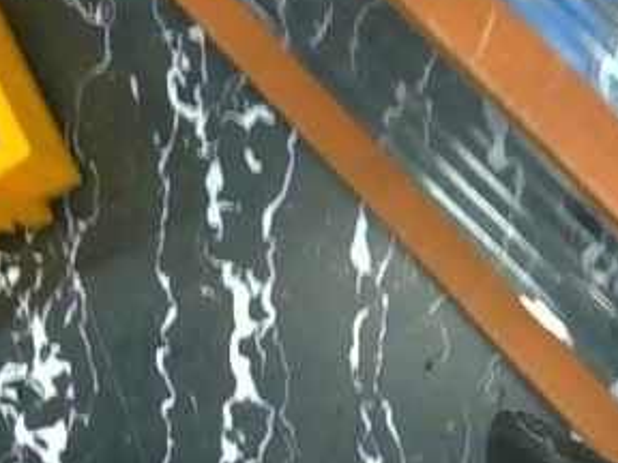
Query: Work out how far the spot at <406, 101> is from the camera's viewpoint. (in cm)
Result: Maybe 42.0 cm.
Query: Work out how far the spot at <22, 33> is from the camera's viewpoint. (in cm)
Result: Maybe 46.1 cm.
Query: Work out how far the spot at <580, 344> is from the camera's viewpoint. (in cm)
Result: Maybe 39.1 cm.
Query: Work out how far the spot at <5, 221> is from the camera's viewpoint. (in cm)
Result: Maybe 41.2 cm.
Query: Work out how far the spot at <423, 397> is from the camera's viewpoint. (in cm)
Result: Maybe 40.0 cm.
